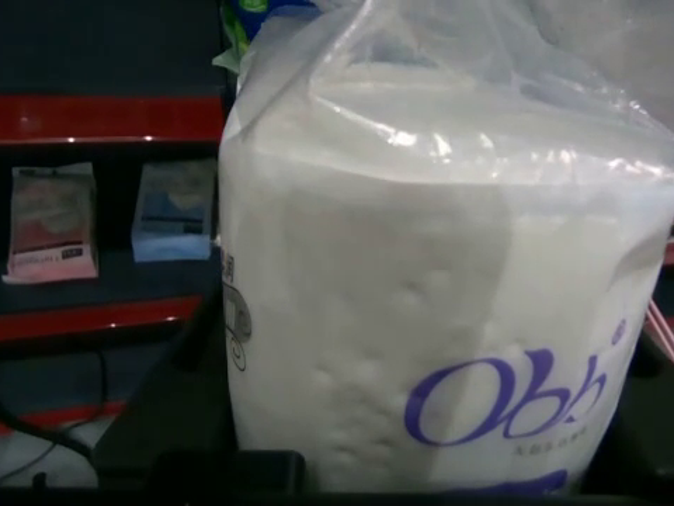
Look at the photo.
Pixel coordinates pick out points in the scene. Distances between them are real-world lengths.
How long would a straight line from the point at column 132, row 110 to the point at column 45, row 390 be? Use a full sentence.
The vector from the point at column 132, row 110 to the point at column 45, row 390 has a length of 84.5 cm.
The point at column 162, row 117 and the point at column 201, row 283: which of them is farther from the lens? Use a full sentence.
Of the point at column 162, row 117 and the point at column 201, row 283, the one farther from the camera is the point at column 201, row 283.
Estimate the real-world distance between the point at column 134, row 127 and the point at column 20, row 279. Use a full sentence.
As the crow flies, the point at column 134, row 127 to the point at column 20, row 279 is 43.7 cm.
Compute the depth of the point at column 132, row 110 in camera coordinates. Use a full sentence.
The distance from the camera to the point at column 132, row 110 comes out to 40.4 cm.
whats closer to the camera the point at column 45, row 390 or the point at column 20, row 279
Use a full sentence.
Of the point at column 45, row 390 and the point at column 20, row 279, the one in front from the camera's view is the point at column 20, row 279.
